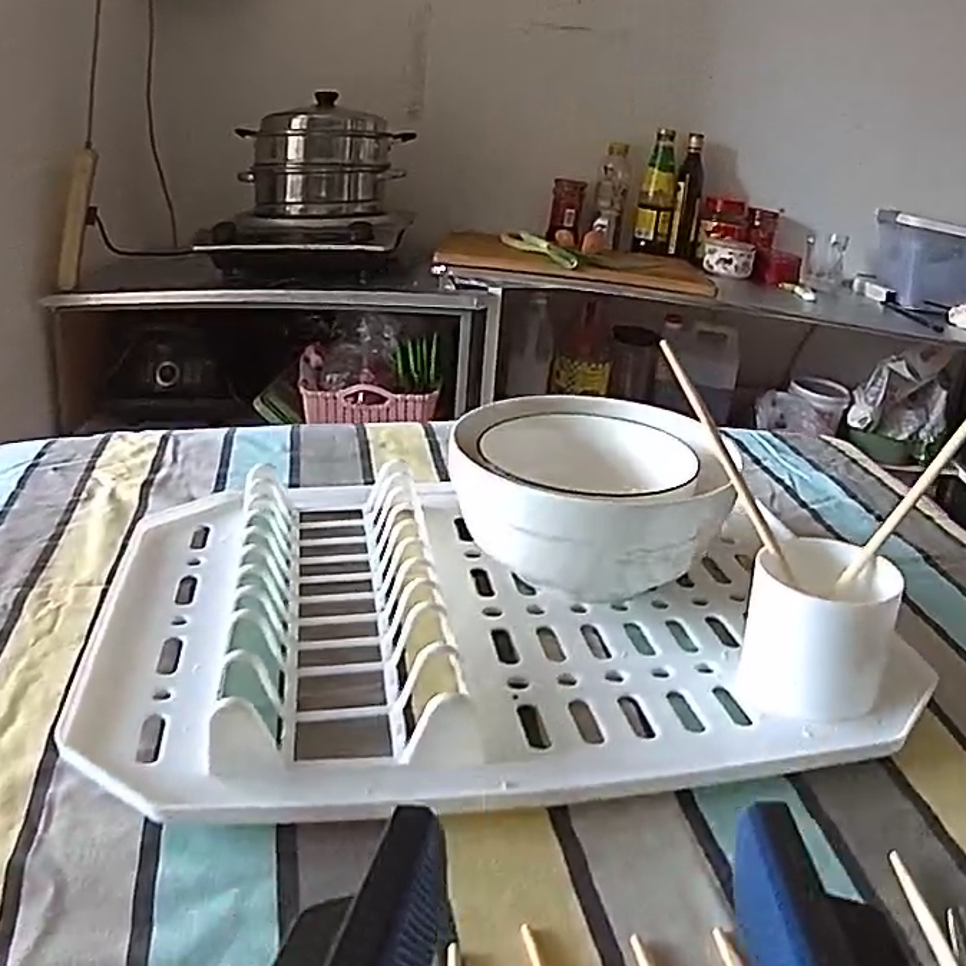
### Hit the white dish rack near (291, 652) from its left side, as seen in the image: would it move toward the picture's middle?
yes

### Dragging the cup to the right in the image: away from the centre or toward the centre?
away from the centre

